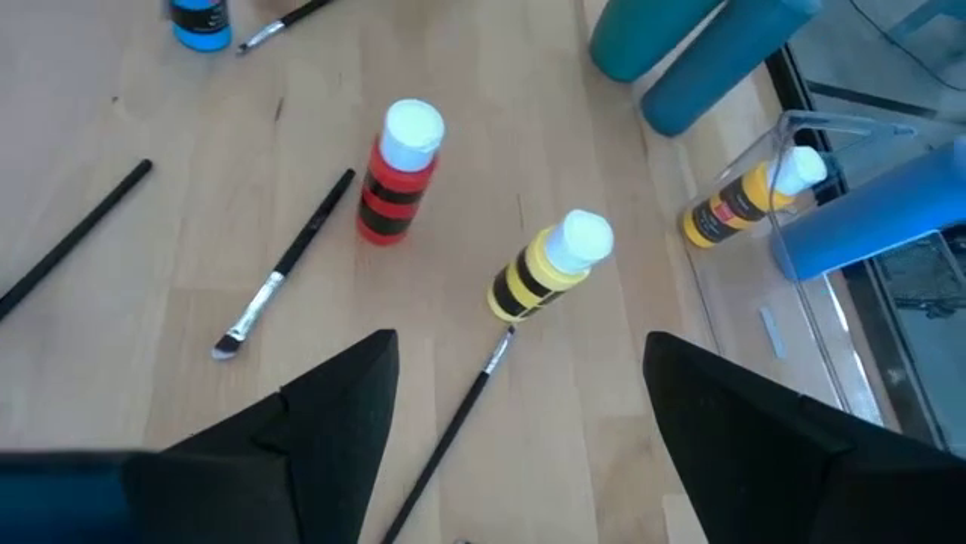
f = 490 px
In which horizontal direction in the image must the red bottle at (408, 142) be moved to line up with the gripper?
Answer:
Right
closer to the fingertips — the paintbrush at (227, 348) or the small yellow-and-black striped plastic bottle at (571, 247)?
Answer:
The small yellow-and-black striped plastic bottle
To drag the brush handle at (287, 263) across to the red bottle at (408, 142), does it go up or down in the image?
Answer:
Up
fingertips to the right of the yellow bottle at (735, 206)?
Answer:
No
